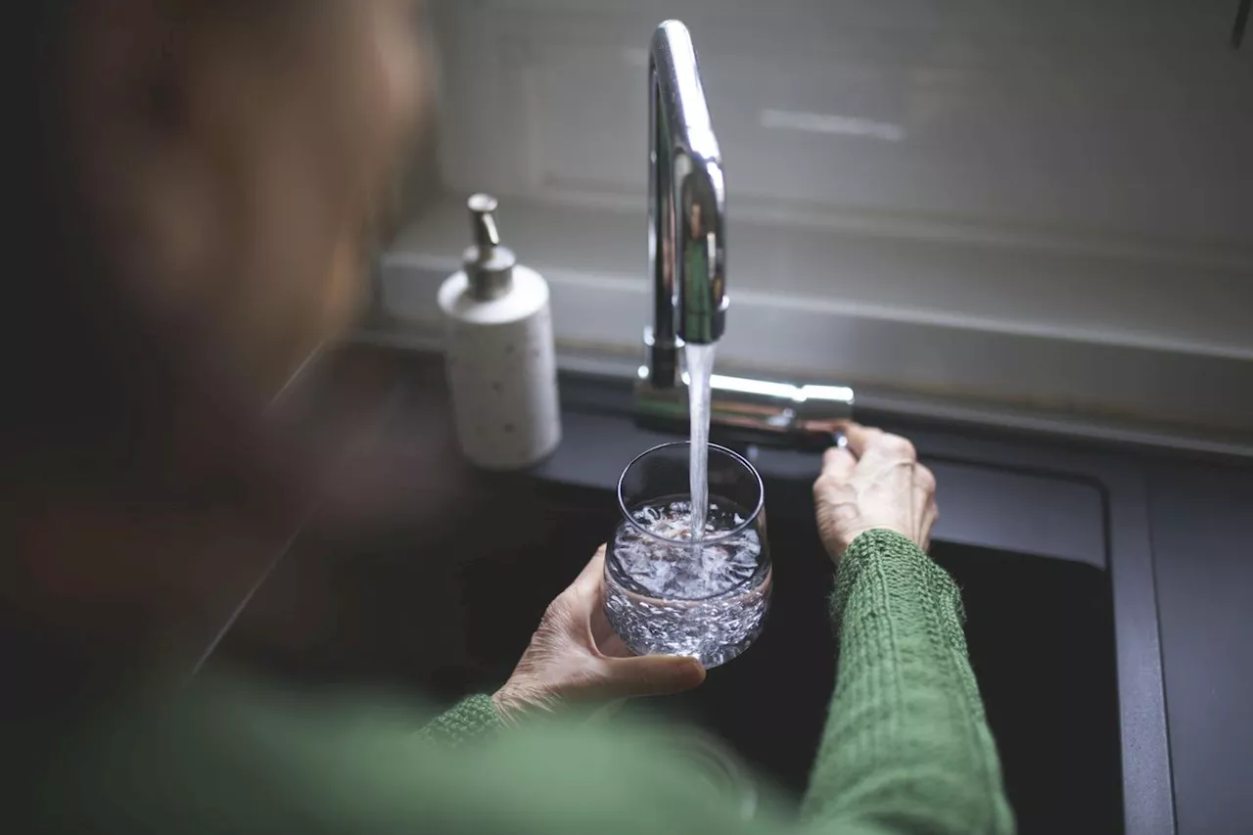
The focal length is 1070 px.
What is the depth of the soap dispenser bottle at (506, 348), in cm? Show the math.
Edge pixels: (482, 192), (507, 469)
Real size ≈ 23.0 cm
Size in the image = √((507 - 482)² + (469 - 192)²) = 278 px
Distance from the camera = focal length · real size / size in the image = 1070 · 23.0 / 278 = 88.5 cm
